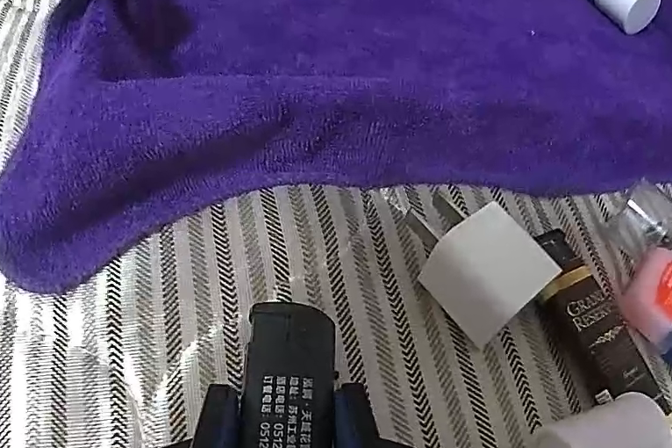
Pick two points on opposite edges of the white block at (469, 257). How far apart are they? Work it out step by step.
Actual size ~ 3.2 cm
Edges: (429, 295), (512, 218)
Apparent size = sqrt((512 - 429)**2 + (295 - 218)**2) = 113 px
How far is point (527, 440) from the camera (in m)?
0.13
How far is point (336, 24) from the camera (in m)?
0.21
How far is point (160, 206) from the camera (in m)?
0.16
